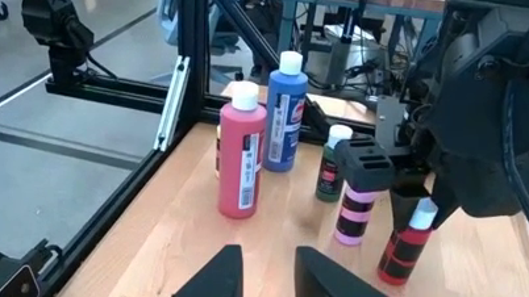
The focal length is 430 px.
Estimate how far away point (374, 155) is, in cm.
35.0
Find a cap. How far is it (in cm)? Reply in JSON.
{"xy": [291, 58], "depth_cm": 53.6}
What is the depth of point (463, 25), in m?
0.274
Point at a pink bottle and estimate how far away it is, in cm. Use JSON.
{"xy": [244, 113], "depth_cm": 45.3}
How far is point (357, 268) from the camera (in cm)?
47.1
